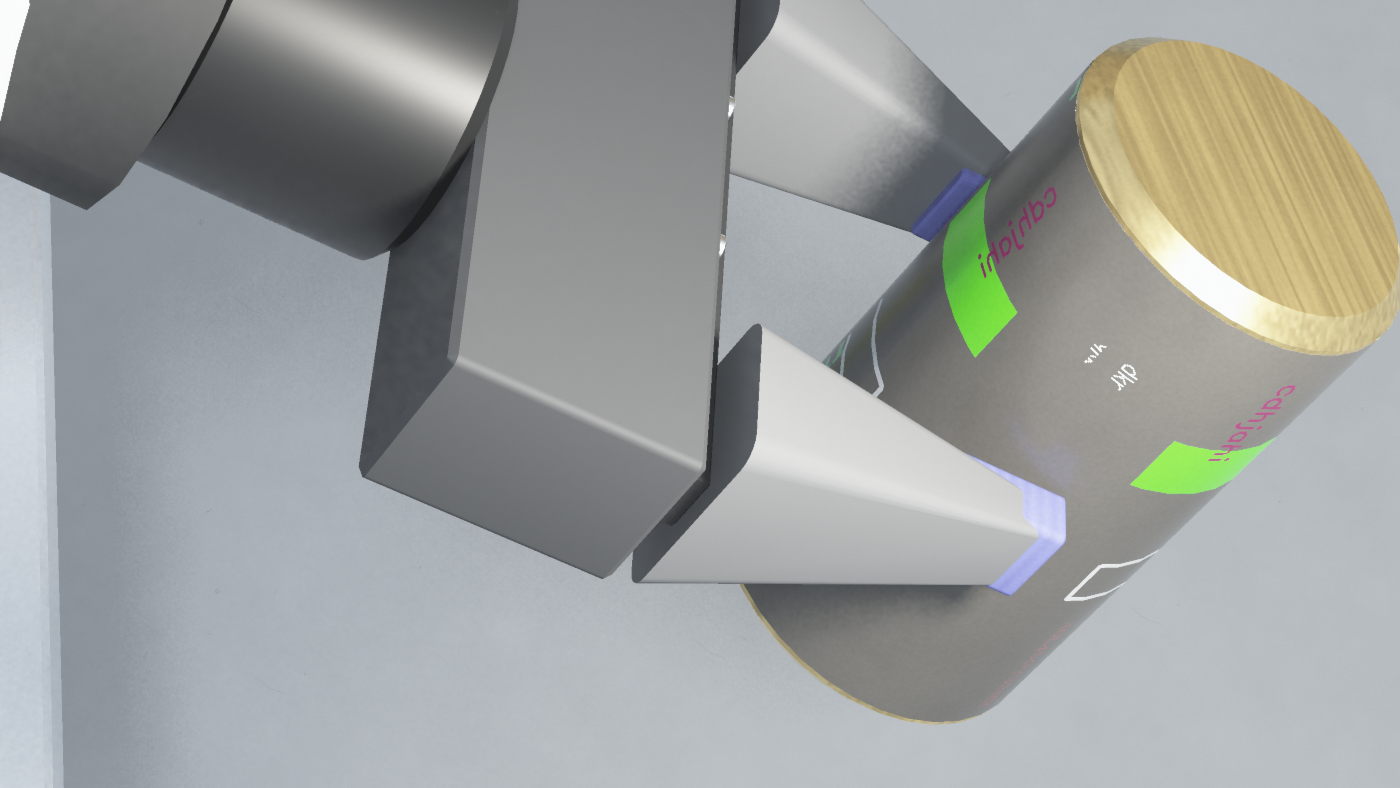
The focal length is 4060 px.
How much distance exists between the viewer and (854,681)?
718 millimetres

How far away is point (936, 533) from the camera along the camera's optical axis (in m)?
0.662

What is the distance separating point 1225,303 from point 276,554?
117.2 cm

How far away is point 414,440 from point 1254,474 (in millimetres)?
1230

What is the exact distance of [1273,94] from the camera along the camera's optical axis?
27.09 inches

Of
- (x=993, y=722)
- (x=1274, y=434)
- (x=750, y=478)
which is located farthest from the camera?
(x=993, y=722)

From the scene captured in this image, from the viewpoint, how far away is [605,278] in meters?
0.639

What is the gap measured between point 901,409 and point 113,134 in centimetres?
14.7

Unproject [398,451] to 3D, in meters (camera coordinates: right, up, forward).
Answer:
(-0.046, -0.009, 0.625)

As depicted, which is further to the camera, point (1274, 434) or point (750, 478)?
point (1274, 434)

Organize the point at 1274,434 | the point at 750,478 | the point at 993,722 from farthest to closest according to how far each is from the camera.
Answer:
the point at 993,722, the point at 1274,434, the point at 750,478

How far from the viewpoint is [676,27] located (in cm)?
68.8

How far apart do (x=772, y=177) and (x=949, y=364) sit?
0.062 m

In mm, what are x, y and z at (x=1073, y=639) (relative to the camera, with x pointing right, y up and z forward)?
(163, -107, 1774)

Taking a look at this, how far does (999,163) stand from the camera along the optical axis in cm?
72.5

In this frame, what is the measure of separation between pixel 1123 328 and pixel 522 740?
1.108m

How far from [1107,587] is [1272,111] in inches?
3.47

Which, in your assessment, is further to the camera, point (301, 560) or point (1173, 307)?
point (301, 560)

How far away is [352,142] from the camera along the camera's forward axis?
63.8 cm

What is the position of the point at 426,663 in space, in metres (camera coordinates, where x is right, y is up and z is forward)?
(-0.119, -0.117, 1.761)

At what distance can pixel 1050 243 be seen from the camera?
0.661 metres

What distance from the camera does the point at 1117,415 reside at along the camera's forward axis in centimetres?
66.6

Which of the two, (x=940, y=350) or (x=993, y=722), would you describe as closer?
(x=940, y=350)
